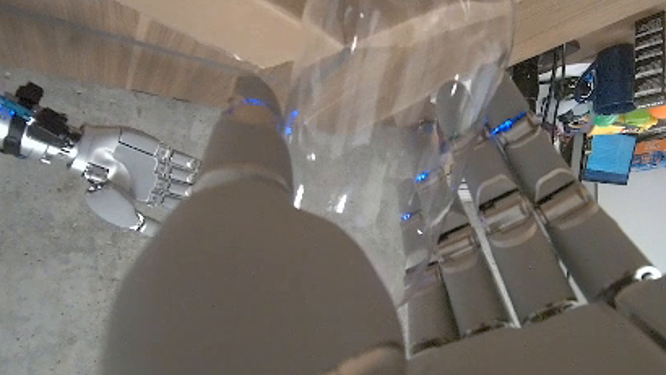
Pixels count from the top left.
Which is at less depth: the spot at <57, 168> or the spot at <127, 12>?
Should be the spot at <127, 12>.
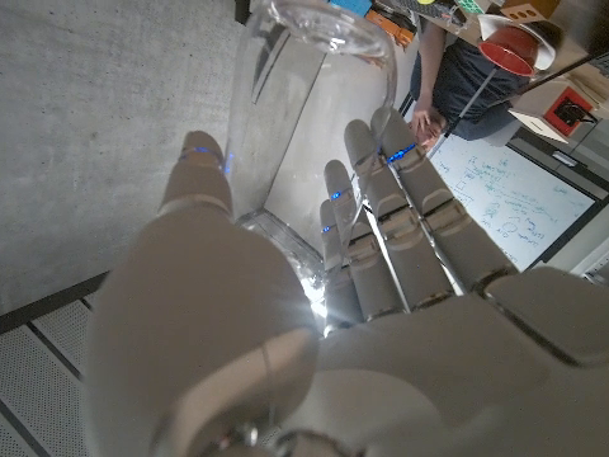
Which is at less depth: the spot at <74, 65> or the spot at <423, 89>?
Should be the spot at <74, 65>.
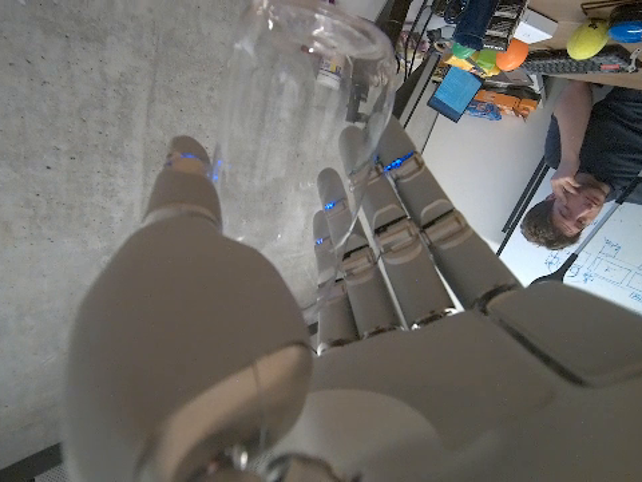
Which is at less depth: the spot at <59, 443> or the spot at <39, 252>?
Should be the spot at <39, 252>.
